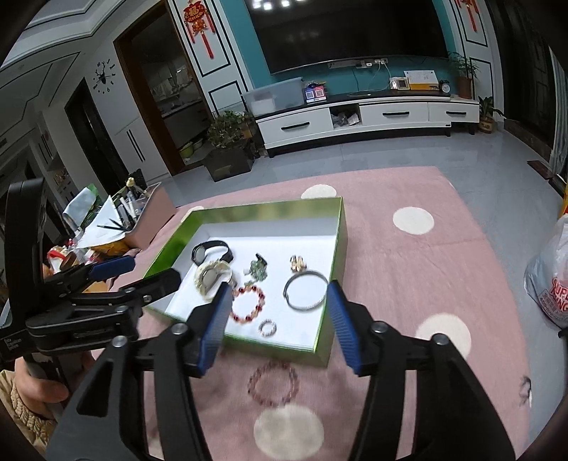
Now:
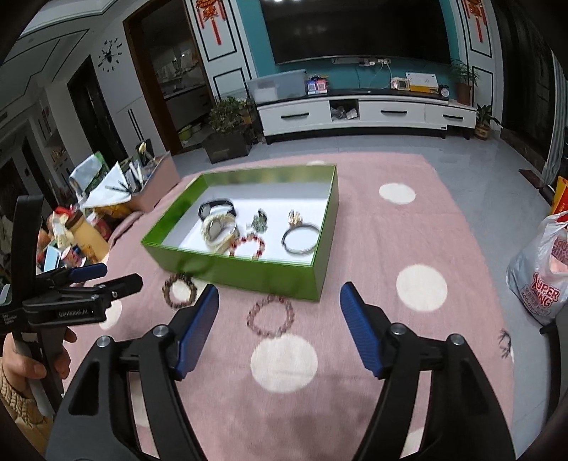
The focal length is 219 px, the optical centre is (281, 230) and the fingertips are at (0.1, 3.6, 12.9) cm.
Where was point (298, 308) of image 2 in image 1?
[302, 375]
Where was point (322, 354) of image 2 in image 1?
[328, 425]
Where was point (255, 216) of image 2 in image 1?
[252, 261]
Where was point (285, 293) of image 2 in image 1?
[288, 358]
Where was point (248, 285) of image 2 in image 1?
[248, 347]
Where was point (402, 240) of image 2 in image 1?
[422, 283]
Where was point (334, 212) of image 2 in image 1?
[343, 252]
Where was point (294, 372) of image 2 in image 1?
[299, 442]
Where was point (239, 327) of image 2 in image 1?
[240, 394]
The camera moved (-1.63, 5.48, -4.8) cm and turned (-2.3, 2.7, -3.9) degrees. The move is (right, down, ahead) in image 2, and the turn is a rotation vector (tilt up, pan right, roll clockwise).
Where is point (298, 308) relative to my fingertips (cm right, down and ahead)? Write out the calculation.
Same point in image 1: (302, 375)
Lens distortion: too large to triangulate
Depth by eye ≈ 25.0 cm
Right of the camera ≈ 2.0 cm
Down from the camera ≈ 9.3 cm
From the fingertips = (right, down, depth) - fingertips = (2.0, 9.3, 25.0) - (0.1, 3.6, 12.9) = (1.9, 5.7, 12.1) cm
Would closing now pinch that exact spot? no
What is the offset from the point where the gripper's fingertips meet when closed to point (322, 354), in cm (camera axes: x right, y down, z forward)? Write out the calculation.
Same point in image 1: (328, 425)
Lens distortion: too large to triangulate
Depth by eye ≈ 20.1 cm
Right of the camera ≈ 4.3 cm
Down from the camera ≈ 13.1 cm
From the fingertips = (right, down, depth) - fingertips = (4.3, 13.1, 20.1) - (0.1, 3.6, 12.9) = (4.2, 9.5, 7.2) cm
Would closing now pinch that exact spot? no
